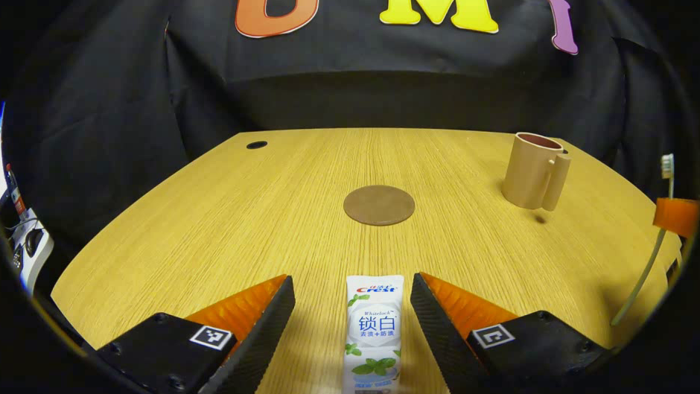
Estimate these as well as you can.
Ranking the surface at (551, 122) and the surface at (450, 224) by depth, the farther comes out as the surface at (551, 122).
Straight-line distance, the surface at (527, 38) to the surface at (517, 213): 69 centimeters.
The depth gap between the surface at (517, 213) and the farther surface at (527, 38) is 15 centimeters.
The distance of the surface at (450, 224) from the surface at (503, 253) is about 7 centimeters.
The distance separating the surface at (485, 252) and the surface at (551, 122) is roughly 75 centimeters.
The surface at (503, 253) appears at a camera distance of 20 centimeters.
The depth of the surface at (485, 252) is 21 centimeters.
